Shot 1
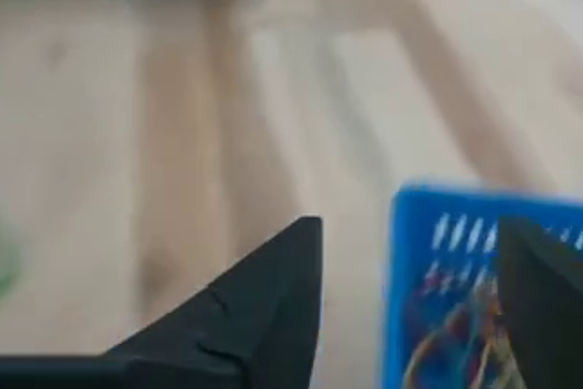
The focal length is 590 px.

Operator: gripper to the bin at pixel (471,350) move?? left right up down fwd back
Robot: 1.4 inches to the right, 4.1 inches down and 3.6 inches forward
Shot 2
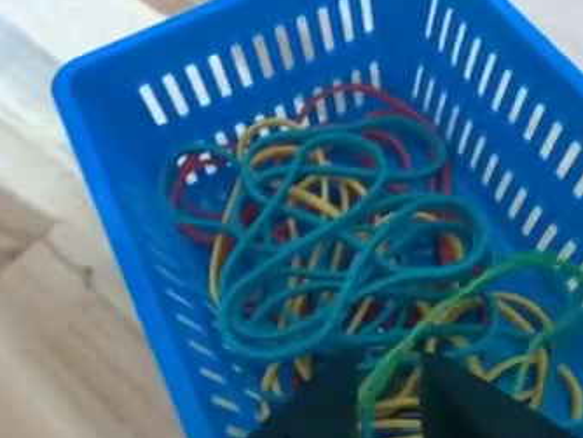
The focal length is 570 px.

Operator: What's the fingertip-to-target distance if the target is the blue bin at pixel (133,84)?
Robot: around 4.2 inches
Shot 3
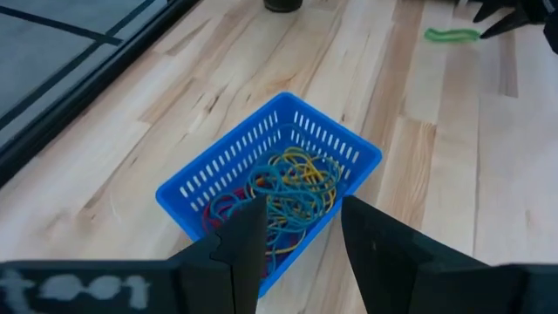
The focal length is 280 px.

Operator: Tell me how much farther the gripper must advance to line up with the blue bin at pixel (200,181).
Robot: around 5.0 inches
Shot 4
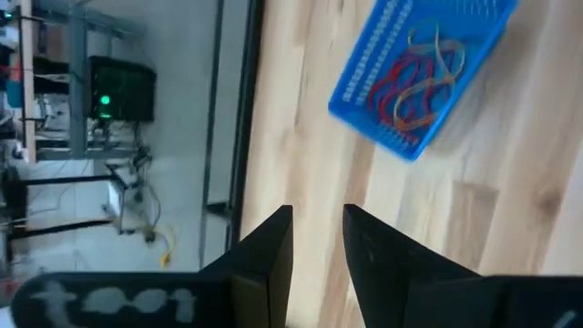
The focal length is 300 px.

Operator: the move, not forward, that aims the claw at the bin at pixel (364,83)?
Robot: 2.7 inches to the right and 1.2 inches up
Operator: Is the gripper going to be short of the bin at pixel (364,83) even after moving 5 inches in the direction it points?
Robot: yes
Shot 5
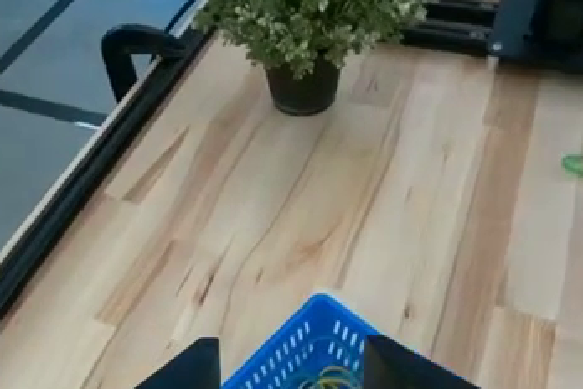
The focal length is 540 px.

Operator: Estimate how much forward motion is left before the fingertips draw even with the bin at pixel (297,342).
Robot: around 9.2 inches
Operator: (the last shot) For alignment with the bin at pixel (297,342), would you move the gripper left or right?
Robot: right
